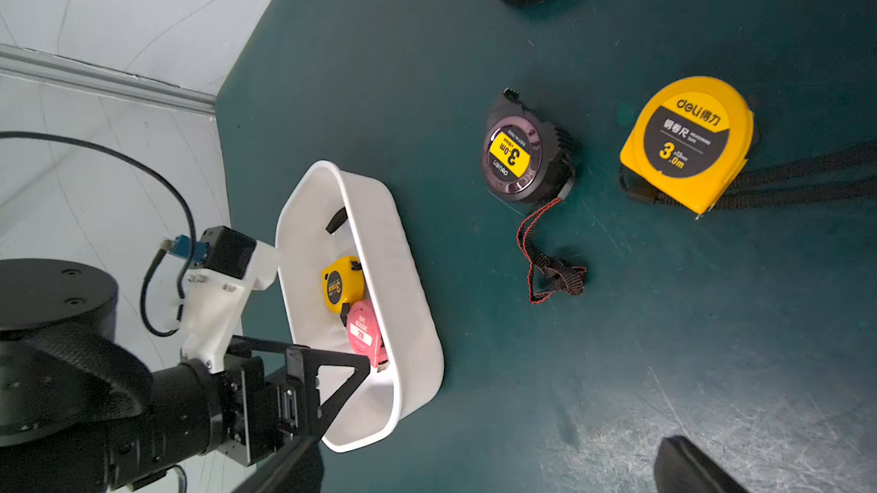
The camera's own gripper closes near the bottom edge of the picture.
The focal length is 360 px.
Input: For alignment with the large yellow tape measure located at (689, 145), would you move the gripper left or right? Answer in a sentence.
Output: To line up with the large yellow tape measure located at (689, 145), the gripper must shift right.
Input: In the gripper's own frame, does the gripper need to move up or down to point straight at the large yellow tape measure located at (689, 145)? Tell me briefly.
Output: The gripper should go up.
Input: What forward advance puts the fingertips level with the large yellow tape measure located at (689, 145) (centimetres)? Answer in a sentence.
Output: Moving straight along its axis, the tool tip reaches the level of the large yellow tape measure located at (689, 145) after 13.1 cm.
